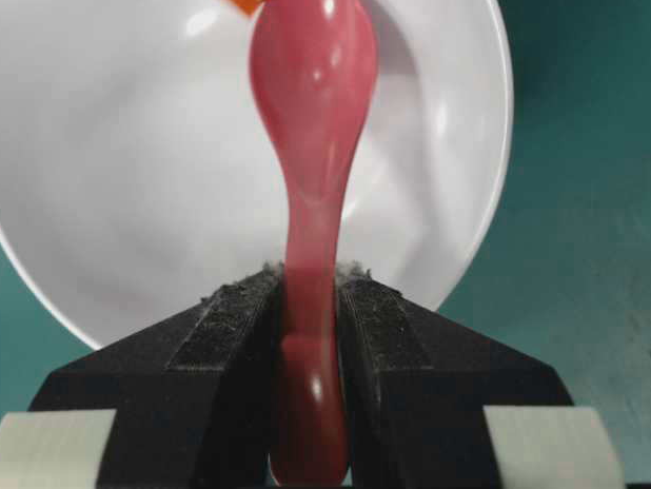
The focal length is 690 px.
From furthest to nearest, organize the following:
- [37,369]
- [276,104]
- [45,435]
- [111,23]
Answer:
[37,369]
[111,23]
[276,104]
[45,435]

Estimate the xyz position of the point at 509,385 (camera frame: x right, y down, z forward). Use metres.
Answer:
(0.023, 0.018, 0.086)

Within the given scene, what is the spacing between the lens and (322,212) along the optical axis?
16.6 cm

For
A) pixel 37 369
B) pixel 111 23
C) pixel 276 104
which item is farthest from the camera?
pixel 37 369

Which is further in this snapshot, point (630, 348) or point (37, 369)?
point (37, 369)

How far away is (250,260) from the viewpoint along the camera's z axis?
9.10 inches

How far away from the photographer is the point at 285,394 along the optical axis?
14.7 centimetres

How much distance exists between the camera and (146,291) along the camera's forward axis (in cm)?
21.4

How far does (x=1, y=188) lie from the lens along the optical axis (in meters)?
0.19

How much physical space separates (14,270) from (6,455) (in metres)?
0.23

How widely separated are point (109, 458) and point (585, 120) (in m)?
0.20

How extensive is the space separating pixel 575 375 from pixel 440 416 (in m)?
0.17

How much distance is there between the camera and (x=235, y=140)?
9.29 inches

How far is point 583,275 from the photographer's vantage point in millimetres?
231

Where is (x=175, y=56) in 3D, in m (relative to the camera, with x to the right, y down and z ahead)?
(-0.050, -0.062, 0.227)

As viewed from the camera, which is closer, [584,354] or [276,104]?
[276,104]

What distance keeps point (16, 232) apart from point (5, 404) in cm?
12.7

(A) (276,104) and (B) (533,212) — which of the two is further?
(B) (533,212)

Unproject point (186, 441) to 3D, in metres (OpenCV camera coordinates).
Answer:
(-0.015, 0.022, 0.076)

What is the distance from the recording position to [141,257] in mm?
222

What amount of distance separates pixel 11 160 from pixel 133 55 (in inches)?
2.09

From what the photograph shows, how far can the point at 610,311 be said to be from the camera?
0.758 feet

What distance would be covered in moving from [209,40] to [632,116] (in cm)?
14.0
